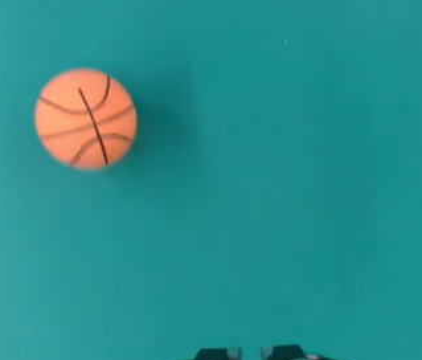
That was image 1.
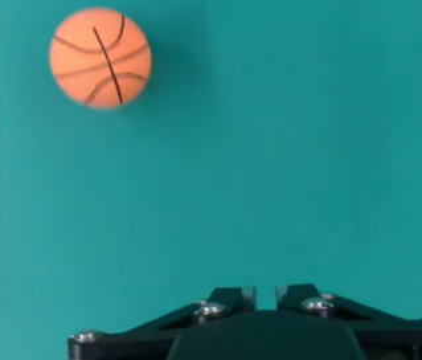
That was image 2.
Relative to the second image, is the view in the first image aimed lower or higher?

higher

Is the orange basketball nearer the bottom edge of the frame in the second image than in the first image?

no

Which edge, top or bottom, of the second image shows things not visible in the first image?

bottom

